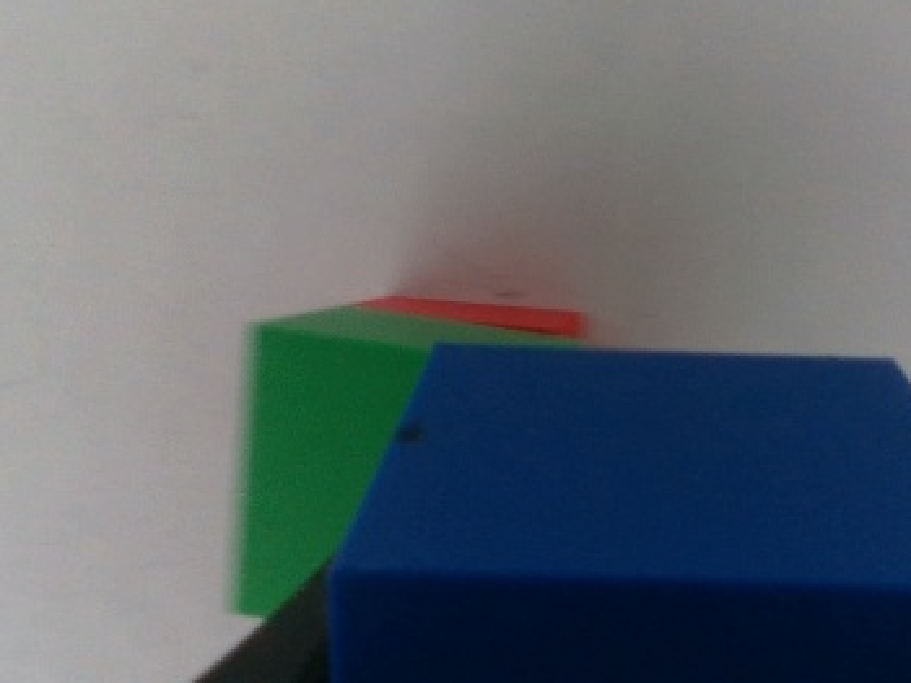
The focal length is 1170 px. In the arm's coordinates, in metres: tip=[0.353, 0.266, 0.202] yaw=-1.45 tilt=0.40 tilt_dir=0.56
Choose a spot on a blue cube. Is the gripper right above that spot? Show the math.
Blue cube: at (694, 575)
Spot straight below the gripper: (660, 624)
Error right in the image ≈ 0.006 m
Error up in the image ≈ 0.012 m
Image right, in the arm's axes = (cos(yaw), sin(yaw)) = (cos(-1.45), sin(-1.45)) = (0.121, -0.993)
Image up, in the arm's axes = (-sin(yaw), cos(yaw)) = (0.993, 0.121)
Move = error right × image right + error up × image up = 0.006 × (0.121, -0.993) + 0.012 × (0.993, 0.121) = (0.013, -0.005) m
Target = tip + move = (0.353, 0.266) + (0.013, -0.005) = (0.366, 0.261) m
Length of the move = √(0.013² + (-0.005)²) = 0.014 m
Lined up (within 0.02 m)? 0.014 < 0.02, so yes
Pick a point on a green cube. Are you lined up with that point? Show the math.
Green cube: at (338, 362)
Spot straight below the gripper: (660, 624)
Error right in the image ≈ -0.054 m
Error up in the image ≈ 0.025 m
Image right, in the arm's axes = (cos(yaw), sin(yaw)) = (cos(-1.45), sin(-1.45)) = (0.121, -0.993)
Image up, in the arm's axes = (-sin(yaw), cos(yaw)) = (0.993, 0.121)
Move = error right × image right + error up × image up = -0.054 × (0.121, -0.993) + 0.025 × (0.993, 0.121) = (0.018, 0.057) m
Target = tip + move = (0.353, 0.266) + (0.018, 0.057) = (0.371, 0.323) m
Length of the move = √(0.018² + 0.057²) = 0.060 m
Lined up (within 0.02 m)? 0.060 ≥ 0.02, so no
